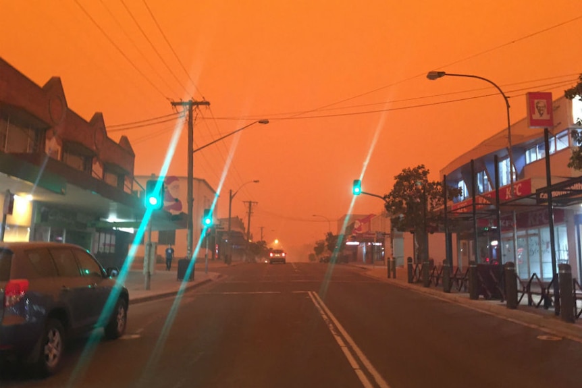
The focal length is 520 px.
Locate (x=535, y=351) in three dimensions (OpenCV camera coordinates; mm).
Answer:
(4243, 2735, 8953)

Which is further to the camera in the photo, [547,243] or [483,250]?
[483,250]

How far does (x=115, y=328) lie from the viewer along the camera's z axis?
31.5 feet

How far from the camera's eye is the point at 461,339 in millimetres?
10039

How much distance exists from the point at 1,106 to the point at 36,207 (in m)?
4.32

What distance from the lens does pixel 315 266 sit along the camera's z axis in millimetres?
54875

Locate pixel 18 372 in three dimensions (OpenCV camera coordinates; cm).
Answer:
(-373, 245, 704)

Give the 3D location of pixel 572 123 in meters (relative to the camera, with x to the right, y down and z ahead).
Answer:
(11.95, -2.98, 21.89)

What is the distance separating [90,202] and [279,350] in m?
15.5

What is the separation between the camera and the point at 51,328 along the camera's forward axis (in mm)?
7012

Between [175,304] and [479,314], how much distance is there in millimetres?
9016

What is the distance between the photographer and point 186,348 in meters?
8.95

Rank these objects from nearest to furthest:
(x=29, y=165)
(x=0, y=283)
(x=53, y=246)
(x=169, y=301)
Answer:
(x=0, y=283) → (x=53, y=246) → (x=29, y=165) → (x=169, y=301)

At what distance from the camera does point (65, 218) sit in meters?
24.4

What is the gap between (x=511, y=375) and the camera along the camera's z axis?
23.7ft

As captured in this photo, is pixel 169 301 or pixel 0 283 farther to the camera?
pixel 169 301

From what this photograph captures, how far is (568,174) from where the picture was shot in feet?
73.0

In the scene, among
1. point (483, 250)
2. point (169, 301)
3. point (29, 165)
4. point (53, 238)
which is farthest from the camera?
point (483, 250)

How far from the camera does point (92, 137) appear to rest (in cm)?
2916

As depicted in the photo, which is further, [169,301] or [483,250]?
[483,250]

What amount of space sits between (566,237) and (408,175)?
299 inches

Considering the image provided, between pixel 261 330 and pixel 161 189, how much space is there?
9334 mm

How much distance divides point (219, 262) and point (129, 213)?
38.1m
